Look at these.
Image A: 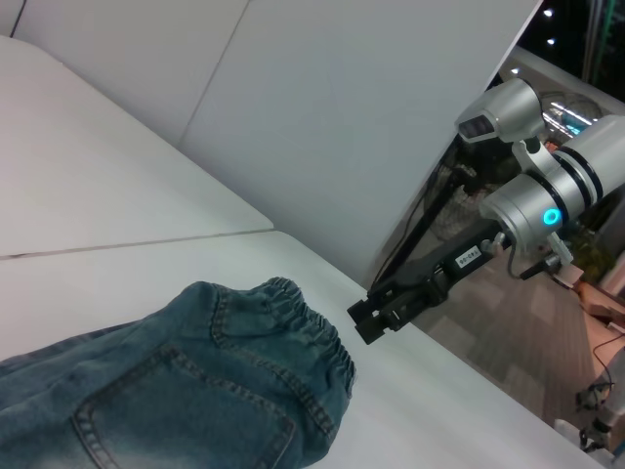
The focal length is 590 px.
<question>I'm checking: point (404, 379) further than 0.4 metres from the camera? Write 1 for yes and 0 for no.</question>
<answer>1</answer>
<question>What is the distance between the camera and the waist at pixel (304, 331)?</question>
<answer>0.507 metres.</answer>
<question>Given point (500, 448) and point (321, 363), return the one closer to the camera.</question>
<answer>Point (321, 363).</answer>
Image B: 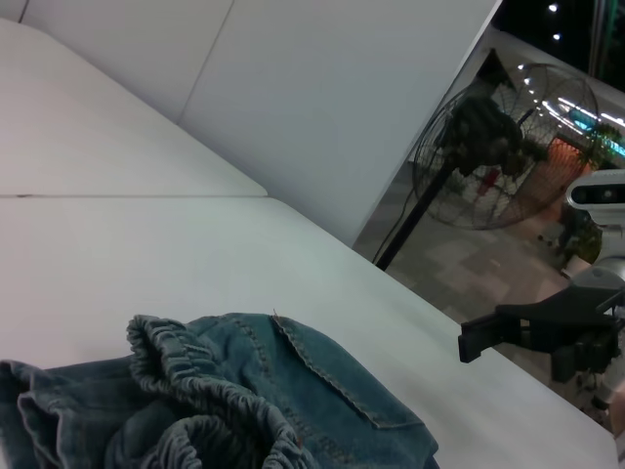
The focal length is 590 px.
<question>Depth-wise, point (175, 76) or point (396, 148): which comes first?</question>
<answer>Point (396, 148).</answer>
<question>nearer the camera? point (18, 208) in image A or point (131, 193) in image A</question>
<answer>Point (18, 208) in image A.</answer>
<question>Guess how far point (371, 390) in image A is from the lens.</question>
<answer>0.578 metres.</answer>
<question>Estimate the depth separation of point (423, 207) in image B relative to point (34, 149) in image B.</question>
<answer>1.085 metres.</answer>
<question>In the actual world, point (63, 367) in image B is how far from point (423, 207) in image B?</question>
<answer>1.458 metres.</answer>
